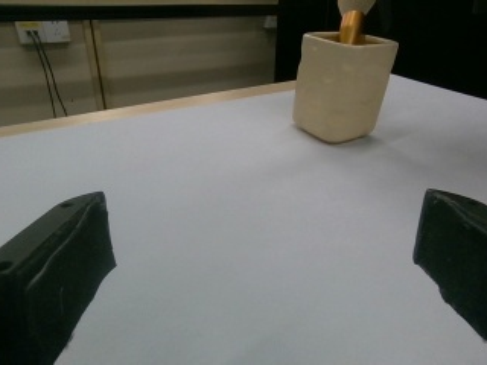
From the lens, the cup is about 33.9 cm away.
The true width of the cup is 9.5 cm.
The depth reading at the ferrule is 33.8 cm.
